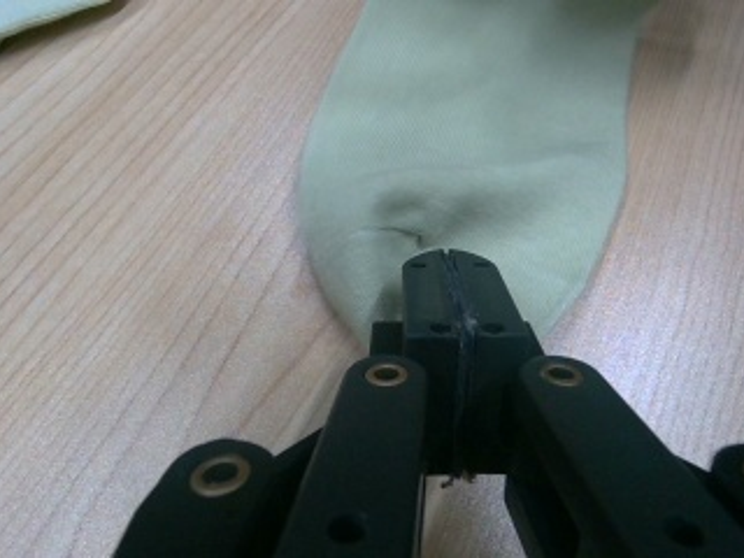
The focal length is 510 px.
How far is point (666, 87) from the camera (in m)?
0.147
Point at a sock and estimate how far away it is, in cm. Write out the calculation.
Position in the image: (468, 152)
Edge pixels: (303, 170), (624, 170)
Apparent size = 624 - 303 = 321 px
Physical size ~ 8.3 cm
Depth = focal length * physical size / apparent size = 510 * 8.3 / 321 = 13.2 cm
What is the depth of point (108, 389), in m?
0.105
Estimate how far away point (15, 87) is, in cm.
14.2
